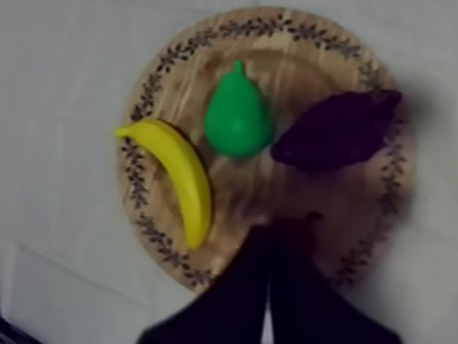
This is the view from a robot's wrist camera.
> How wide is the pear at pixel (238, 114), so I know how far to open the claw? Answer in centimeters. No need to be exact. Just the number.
6
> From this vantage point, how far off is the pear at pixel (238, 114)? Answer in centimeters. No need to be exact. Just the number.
38
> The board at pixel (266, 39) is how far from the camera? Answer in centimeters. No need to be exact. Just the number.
43
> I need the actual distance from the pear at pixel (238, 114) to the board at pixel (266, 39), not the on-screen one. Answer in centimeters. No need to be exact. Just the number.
10
